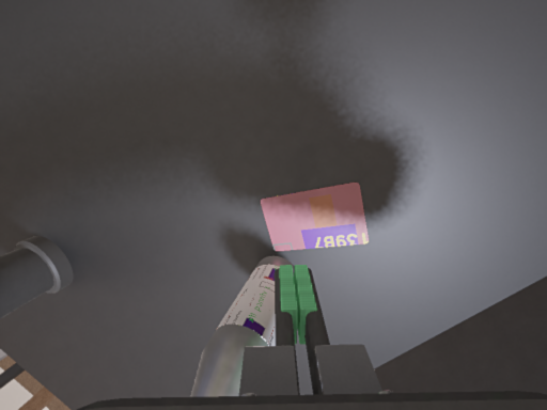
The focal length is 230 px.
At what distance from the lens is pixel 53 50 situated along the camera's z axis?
8.75 inches

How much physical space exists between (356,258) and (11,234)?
516mm

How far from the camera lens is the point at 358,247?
0.195 m

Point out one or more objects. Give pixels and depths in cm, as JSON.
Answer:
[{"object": "card", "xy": [316, 218], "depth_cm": 19.7}, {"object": "bottle", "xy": [239, 333], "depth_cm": 14.2}]

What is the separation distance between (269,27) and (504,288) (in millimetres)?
260

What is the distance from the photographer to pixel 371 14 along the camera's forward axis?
0.467 ft

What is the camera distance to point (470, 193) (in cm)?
15.8

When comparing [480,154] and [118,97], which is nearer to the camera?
[480,154]

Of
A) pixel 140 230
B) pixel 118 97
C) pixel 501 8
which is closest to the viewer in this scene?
pixel 501 8

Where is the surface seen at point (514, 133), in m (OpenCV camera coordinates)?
(0.149, -0.044, 0.141)

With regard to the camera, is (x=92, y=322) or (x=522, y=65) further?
(x=92, y=322)

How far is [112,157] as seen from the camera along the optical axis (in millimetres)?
245

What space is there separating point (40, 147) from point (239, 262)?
0.921 ft

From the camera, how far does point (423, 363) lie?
1.928 ft

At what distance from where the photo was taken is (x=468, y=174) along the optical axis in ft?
0.507

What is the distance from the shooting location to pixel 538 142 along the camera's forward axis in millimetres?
139

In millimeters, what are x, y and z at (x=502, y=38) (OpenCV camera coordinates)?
(130, -94, 129)

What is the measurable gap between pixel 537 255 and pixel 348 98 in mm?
171
